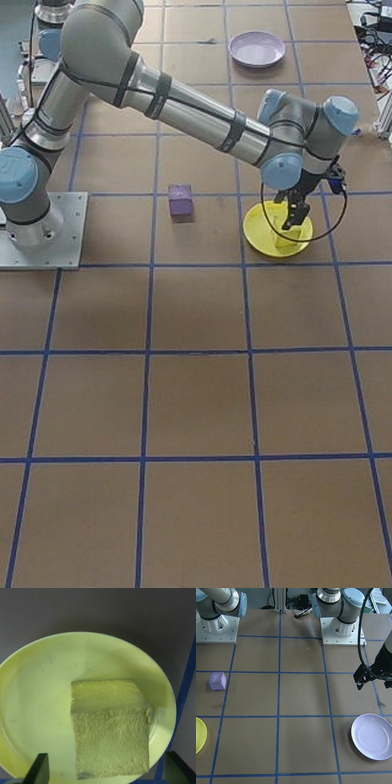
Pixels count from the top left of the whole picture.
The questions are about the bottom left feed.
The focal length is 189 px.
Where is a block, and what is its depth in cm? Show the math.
Pixel: (110, 739)
Edge pixels: (74, 730), (148, 726)
Size in pixels = sqrt((148 - 74)**2 + (730 - 726)**2) = 74 px
Physical size ~ 5.2 cm
Depth = focal length * physical size / size in pixels = 189 * 5.2 / 74 = 13.3 cm
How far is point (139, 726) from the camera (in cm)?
13.2
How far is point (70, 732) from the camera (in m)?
0.202
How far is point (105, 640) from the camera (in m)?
0.155
